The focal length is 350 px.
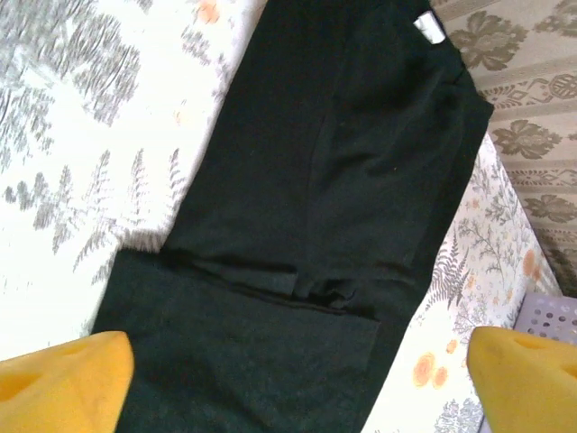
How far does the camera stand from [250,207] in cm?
22.8

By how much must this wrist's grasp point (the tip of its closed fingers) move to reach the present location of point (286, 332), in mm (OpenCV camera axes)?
(-6, 49, 159)

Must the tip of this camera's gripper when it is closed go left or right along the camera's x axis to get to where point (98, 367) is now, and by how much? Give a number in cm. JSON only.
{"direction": "left", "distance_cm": 4.6}

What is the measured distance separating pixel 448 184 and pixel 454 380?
0.250 metres

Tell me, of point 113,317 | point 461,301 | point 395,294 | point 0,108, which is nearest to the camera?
point 0,108

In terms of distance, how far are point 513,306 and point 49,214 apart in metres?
0.571

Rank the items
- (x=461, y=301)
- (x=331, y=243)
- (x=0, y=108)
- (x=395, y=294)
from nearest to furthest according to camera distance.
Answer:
(x=0, y=108), (x=331, y=243), (x=395, y=294), (x=461, y=301)

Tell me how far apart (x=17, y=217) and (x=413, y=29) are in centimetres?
32.5

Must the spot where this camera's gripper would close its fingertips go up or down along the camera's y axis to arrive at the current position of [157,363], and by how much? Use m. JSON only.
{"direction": "down", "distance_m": 0.050}

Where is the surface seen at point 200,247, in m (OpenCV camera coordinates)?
(-0.056, 0.019, 0.215)

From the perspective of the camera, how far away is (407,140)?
30.6 centimetres

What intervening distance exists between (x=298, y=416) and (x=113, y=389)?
228 millimetres

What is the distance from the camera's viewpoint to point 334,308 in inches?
11.03

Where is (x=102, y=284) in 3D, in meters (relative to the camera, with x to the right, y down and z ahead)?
(-0.105, 0.038, 0.194)

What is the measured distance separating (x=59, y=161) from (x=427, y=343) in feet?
1.252

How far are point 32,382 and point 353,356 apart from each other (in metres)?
0.270

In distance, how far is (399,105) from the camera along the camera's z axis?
283 millimetres

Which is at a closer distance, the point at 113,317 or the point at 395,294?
the point at 113,317

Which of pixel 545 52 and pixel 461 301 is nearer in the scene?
pixel 545 52

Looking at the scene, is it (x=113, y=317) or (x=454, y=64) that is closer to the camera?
(x=113, y=317)

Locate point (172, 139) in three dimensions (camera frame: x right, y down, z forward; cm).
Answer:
(-7.1, -4.6, 20.8)

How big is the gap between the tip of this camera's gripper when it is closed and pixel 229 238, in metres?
0.137

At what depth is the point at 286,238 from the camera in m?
0.246

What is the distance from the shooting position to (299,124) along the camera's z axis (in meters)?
0.244

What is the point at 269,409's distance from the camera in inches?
10.16

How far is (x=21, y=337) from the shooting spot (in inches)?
6.89

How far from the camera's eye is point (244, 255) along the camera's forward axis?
0.230 meters
